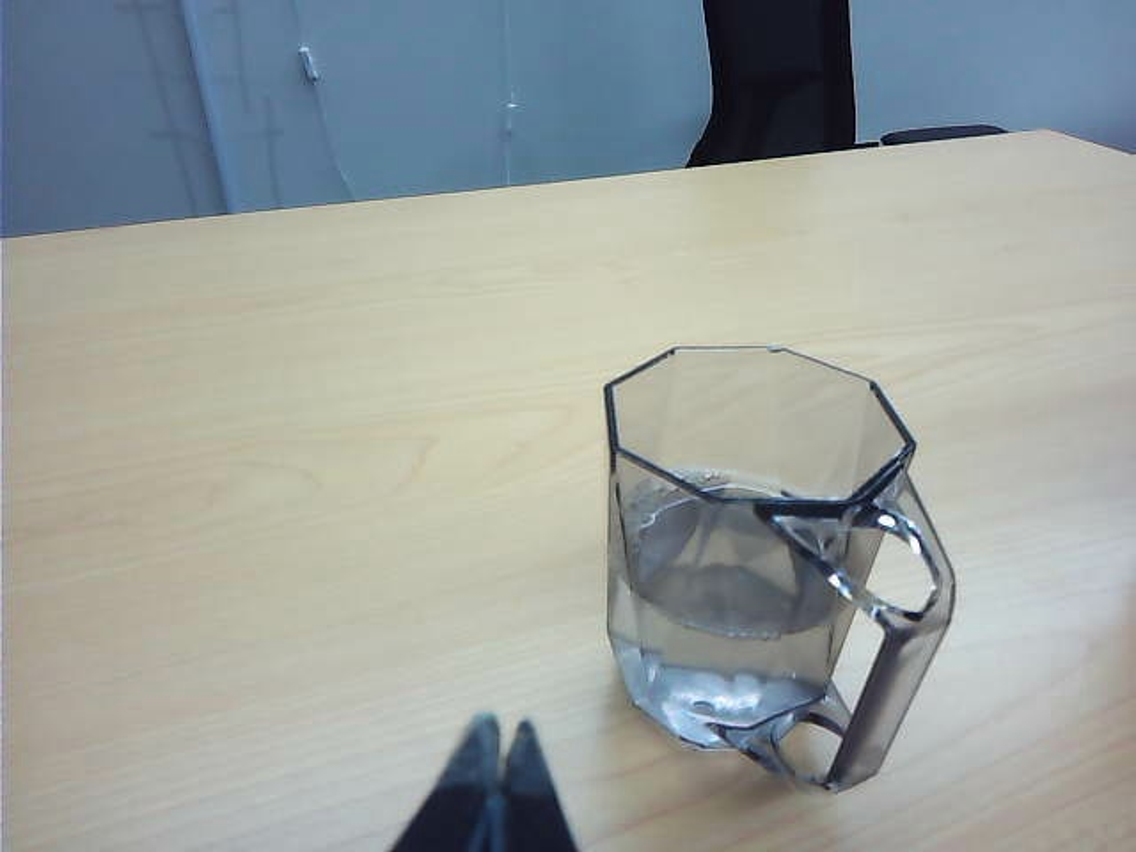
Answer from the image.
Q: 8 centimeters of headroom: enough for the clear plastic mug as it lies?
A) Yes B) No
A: B) No
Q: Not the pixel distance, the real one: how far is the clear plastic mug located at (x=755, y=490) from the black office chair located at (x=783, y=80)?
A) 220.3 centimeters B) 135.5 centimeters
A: B) 135.5 centimeters
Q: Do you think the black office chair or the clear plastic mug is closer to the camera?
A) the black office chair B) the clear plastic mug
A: B) the clear plastic mug
